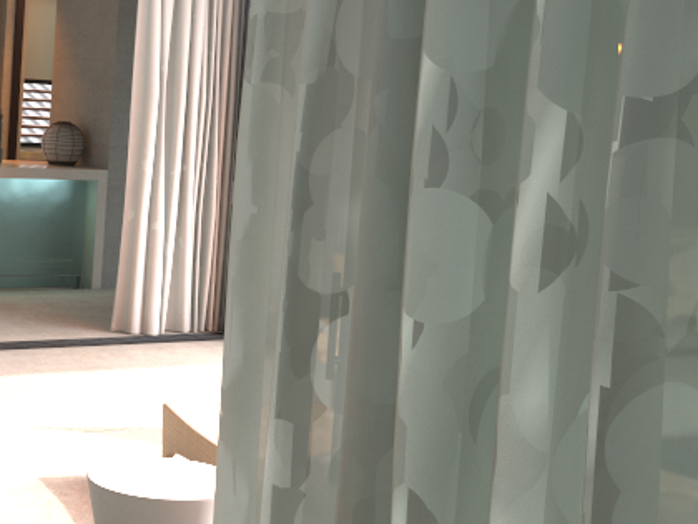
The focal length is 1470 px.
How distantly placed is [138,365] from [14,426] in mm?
1716

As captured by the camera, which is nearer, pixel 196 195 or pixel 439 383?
pixel 439 383

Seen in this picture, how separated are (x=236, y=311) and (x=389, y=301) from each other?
33cm

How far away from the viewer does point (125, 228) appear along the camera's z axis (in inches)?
359

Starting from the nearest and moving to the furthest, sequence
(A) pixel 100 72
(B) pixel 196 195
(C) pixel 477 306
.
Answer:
(C) pixel 477 306 → (B) pixel 196 195 → (A) pixel 100 72

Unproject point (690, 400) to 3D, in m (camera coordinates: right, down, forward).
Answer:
(0.38, 0.15, 1.71)

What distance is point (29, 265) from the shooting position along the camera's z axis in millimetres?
10757

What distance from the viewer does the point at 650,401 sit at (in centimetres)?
167

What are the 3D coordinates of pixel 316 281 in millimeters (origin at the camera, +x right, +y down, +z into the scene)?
(-48, 29, 2163)

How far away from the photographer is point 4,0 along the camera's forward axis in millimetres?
12252

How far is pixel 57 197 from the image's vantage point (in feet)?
35.5

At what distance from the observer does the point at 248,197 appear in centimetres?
220

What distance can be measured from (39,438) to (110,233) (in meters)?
4.65

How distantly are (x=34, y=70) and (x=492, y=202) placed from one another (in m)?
11.5

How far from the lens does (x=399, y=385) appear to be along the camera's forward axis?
6.27 ft

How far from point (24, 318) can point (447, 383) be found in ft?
25.7

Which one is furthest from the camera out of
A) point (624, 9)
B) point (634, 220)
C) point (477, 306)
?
point (477, 306)

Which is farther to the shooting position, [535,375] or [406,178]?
[406,178]

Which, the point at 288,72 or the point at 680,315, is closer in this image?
the point at 680,315

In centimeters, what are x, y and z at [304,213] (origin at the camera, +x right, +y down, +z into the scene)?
(-6, -7, 213)

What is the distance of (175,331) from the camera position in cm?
938

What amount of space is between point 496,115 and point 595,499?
1.57 feet

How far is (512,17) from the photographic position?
1.85m
